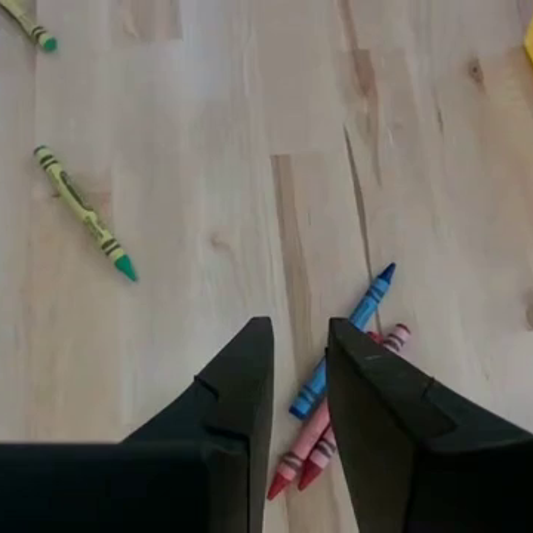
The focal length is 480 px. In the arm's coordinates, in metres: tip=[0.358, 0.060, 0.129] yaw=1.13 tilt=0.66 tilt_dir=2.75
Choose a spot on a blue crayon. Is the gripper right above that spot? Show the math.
Blue crayon: at (366, 307)
Spot straight below the gripper: (294, 379)
Gap right in the image ≈ 0.037 m
Gap up in the image ≈ 0.035 m
Image right, in the arm's axes = (cos(yaw), sin(yaw)) = (cos(1.13), sin(1.13)) = (0.427, 0.904)
Image up, in the arm's axes = (-sin(yaw), cos(yaw)) = (-0.904, 0.427)
Move = gap right × image right + gap up × image up = 0.037 × (0.427, 0.904) + 0.035 × (-0.904, 0.427) = (-0.016, 0.048) m
Target = tip + move = (0.358, 0.060) + (-0.016, 0.048) = (0.342, 0.108) m
Length of the move = √((-0.016)² + 0.048²) = 0.051 m
Lined up (within 0.02 m)? 0.051 ≥ 0.02, so no
